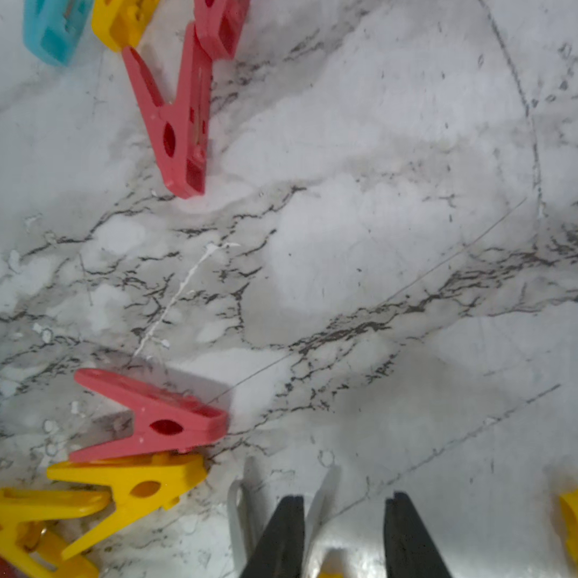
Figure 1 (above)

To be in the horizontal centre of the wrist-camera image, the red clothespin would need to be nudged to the right.
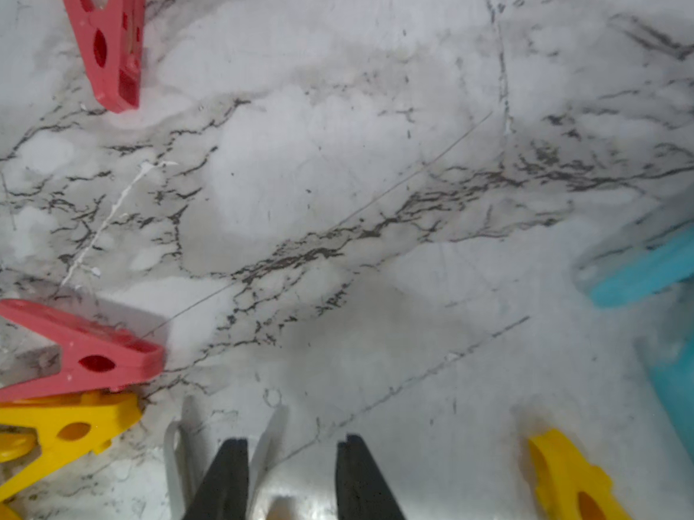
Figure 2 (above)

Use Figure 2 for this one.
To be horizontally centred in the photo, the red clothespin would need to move right.
